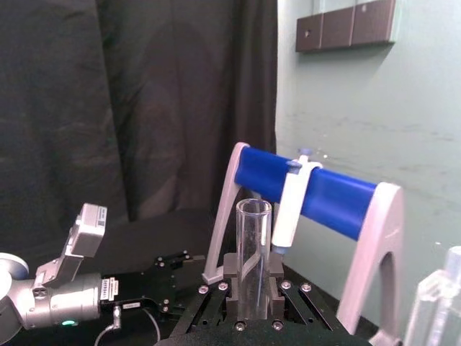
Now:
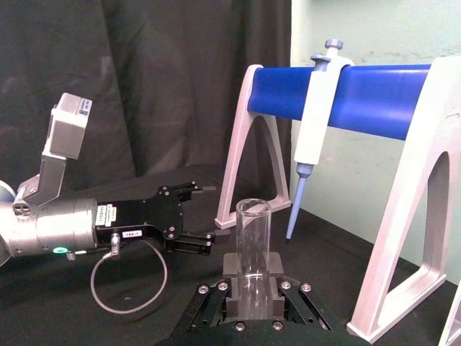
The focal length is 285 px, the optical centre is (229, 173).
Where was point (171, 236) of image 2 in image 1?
[165, 308]
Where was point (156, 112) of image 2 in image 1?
[151, 162]
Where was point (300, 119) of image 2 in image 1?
[278, 202]
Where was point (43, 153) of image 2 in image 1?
[66, 254]
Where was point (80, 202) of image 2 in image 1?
[87, 280]
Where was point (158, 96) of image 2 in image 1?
[153, 148]
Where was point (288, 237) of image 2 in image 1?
hidden
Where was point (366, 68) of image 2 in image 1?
[331, 173]
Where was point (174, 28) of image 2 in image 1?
[170, 88]
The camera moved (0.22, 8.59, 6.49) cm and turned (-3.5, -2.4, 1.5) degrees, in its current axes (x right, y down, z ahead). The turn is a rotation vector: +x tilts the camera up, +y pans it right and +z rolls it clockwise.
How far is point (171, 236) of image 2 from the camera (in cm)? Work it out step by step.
In image 1: (165, 308)
Lens distortion: small
Corrected for the turn = (165, 308) rotated by (3.5, 2.4, -1.5) degrees = (182, 288)
Disparity in y = 288 - 236 = 52 px
Pixels from centre = 288 - 173 = 115 px
Depth = (focal length × move down - pixels from centre × move ahead) / disparity = (285 × 8.59 - 115 × 6.49) / 52 = (2448.15 - 746.35) / 52 = 1701.8 / 52 = 32.7 cm
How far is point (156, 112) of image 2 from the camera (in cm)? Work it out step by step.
In image 1: (151, 162)
Lens distortion: small
Corrected for the turn = (151, 162) rotated by (3.5, 2.4, -1.5) degrees = (163, 147)
Disparity in y = 147 - 112 = 35 px
Pixels from centre = 147 - 173 = -26 px
Depth = (focal length × move down - pixels from centre × move ahead) / disparity = (285 × 8.59 - (-26) × 6.49) / 35 = (2448.15 - (-168.74)) / 35 = 2616.89 / 35 = 74.8 cm
